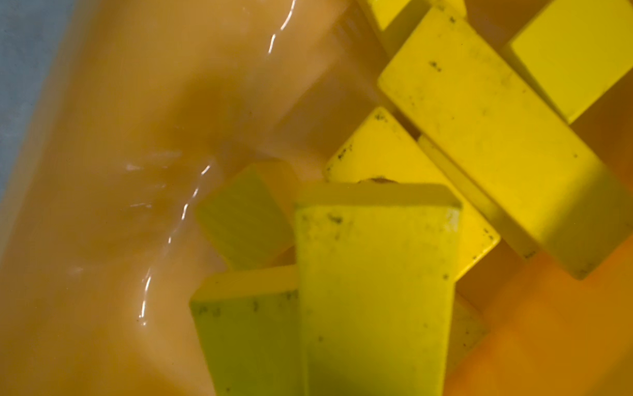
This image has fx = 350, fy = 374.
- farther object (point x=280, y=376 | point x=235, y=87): point x=235, y=87
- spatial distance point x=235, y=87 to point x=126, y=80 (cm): 4.5
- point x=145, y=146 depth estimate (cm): 12.9
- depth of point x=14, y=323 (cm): 12.5
